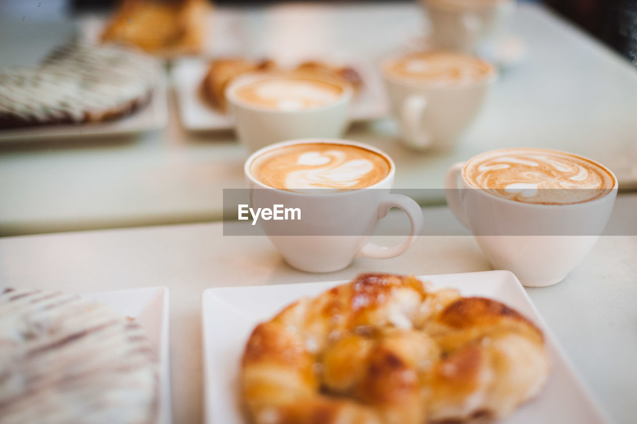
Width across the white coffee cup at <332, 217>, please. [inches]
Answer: 4.0
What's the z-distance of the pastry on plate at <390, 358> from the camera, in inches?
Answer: 17.0
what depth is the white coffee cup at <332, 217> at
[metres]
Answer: 0.523
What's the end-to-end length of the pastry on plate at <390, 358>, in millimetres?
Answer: 151
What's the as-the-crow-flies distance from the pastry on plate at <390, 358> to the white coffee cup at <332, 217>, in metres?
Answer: 0.118
